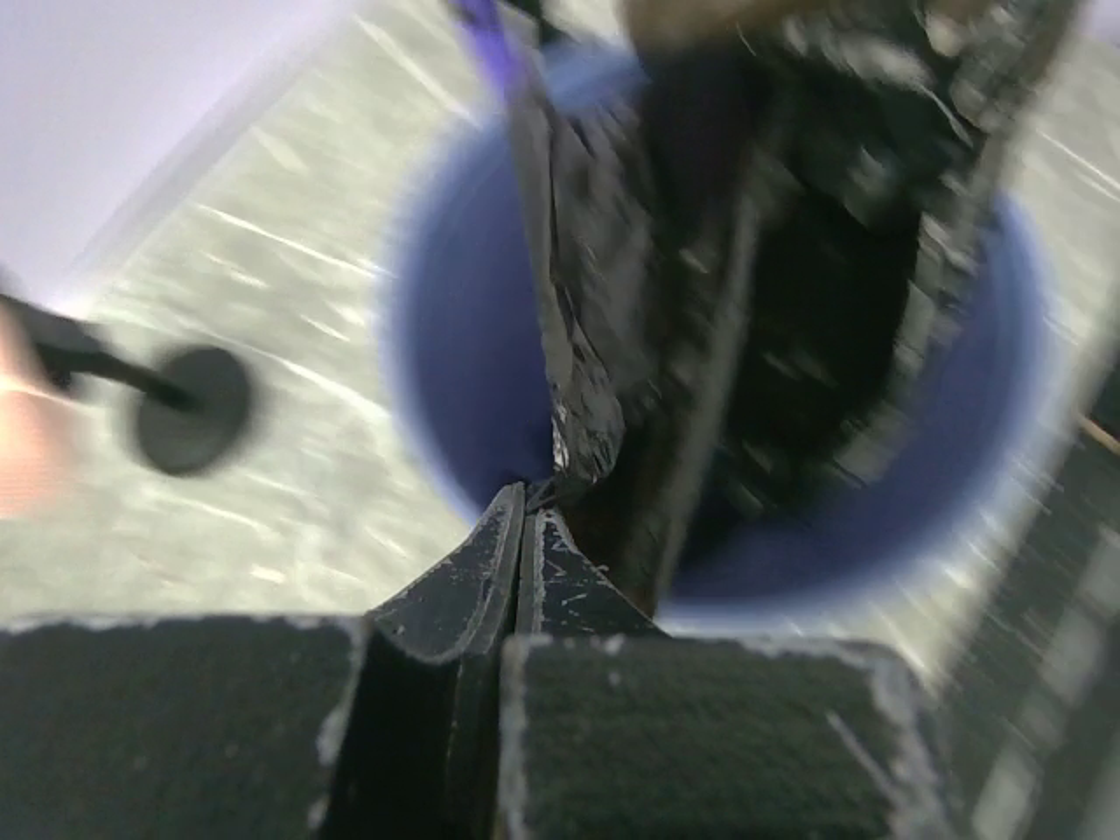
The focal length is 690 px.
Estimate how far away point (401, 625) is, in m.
0.077
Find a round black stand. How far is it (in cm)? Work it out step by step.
Location: (181, 438)
Edges: (165, 473), (222, 351)
Size in pixels = sqrt((222 - 165)**2 + (473 - 351)**2) = 135 px
True size ~ 10.6 cm
Distance from the camera = focal length * true size / size in pixels = 690 * 10.6 / 135 = 54.2 cm
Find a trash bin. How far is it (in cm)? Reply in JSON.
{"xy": [461, 342], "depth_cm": 32.1}
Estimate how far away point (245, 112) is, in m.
0.644
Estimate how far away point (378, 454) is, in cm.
53.3
